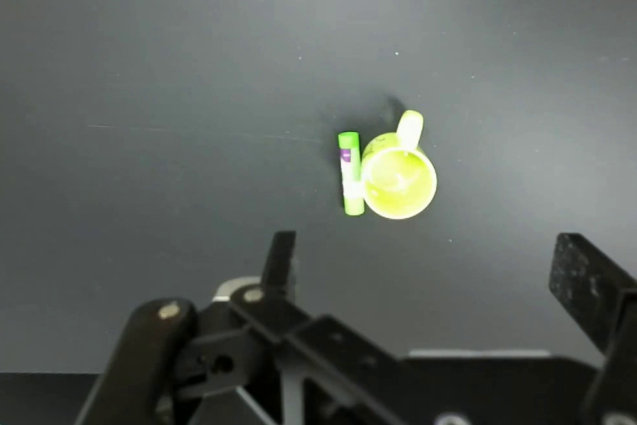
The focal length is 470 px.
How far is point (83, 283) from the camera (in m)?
0.715
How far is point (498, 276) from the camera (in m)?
0.689
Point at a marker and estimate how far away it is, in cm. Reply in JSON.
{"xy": [352, 172], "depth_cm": 61.7}
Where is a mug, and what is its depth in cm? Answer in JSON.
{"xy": [401, 185], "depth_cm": 63.0}
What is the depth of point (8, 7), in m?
0.593
